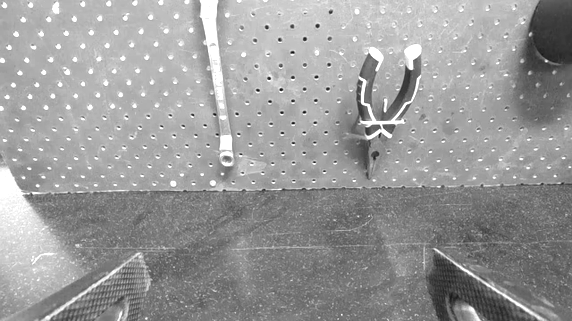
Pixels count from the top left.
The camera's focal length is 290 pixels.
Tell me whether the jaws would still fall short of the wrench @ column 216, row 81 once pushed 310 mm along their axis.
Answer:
No.
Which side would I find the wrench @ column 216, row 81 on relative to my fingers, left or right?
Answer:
left
